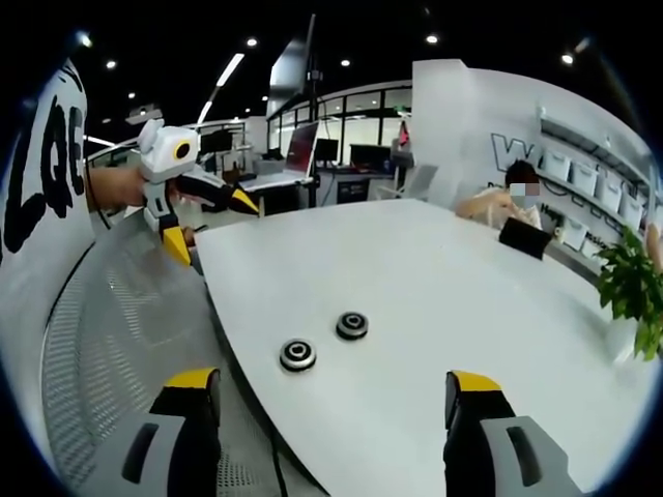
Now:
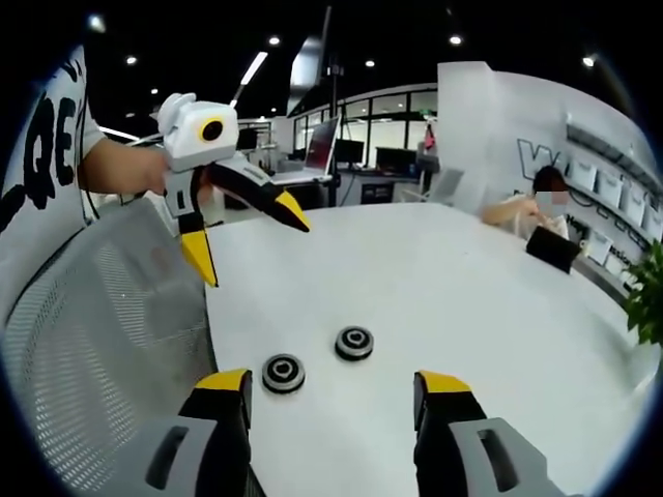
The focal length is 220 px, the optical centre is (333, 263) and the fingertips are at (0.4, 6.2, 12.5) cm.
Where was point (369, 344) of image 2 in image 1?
[365, 325]
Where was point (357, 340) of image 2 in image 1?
[355, 322]
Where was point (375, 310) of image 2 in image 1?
[366, 298]
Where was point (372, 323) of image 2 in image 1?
[365, 309]
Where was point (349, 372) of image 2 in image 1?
[351, 350]
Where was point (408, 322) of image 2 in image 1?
[396, 307]
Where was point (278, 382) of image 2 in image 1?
[294, 361]
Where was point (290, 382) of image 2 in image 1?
[305, 361]
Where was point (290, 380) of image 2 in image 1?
[304, 359]
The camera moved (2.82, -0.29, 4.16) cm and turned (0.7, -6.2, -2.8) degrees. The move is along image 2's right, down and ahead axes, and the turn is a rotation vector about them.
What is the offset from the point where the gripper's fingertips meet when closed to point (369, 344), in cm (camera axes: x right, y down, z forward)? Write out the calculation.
In image 1: (365, 325)
Lens distortion: small
Corrected for the turn = (365, 325) rotated by (-0.7, 6.2, 2.8) degrees = (387, 331)
Disparity in x = 387 - 369 = 18 px
Pixels from centre = 387 - 333 = 54 px
Depth = (focal length · move right - pixels from centre · move ahead) / disparity = (220 · 2.82 - 54 · 4.16) / 18 = (620.4 - 224.64) / 18 = 395.76 / 18 = 22.0 cm
Right of the camera ≈ 3.8 cm
Down from the camera ≈ 8.6 cm
From the fingertips = (right, down, depth) - fingertips = (3.8, 8.6, 22.0) - (0.4, 6.2, 12.5) = (3.4, 2.4, 9.5) cm
If I closed now, would that point be between the fingertips? no
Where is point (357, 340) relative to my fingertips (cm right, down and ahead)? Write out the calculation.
In image 1: (355, 322)
Lens distortion: small
Corrected for the turn = (355, 322) rotated by (-0.7, 6.2, 2.8) degrees = (376, 327)
Disparity in x = 376 - 357 = 19 px
Pixels from centre = 376 - 333 = 43 px
Depth = (focal length · move right - pixels from centre · move ahead) / disparity = (220 · 2.82 - 43 · 4.16) / 19 = (620.4 - 178.88) / 19 = 441.52 / 19 = 23.2 cm
Right of the camera ≈ 2.7 cm
Down from the camera ≈ 8.5 cm
From the fingertips = (right, down, depth) - fingertips = (2.7, 8.5, 23.2) - (0.4, 6.2, 12.5) = (2.3, 2.3, 10.7) cm
If I closed now, would that point be between the fingertips? no
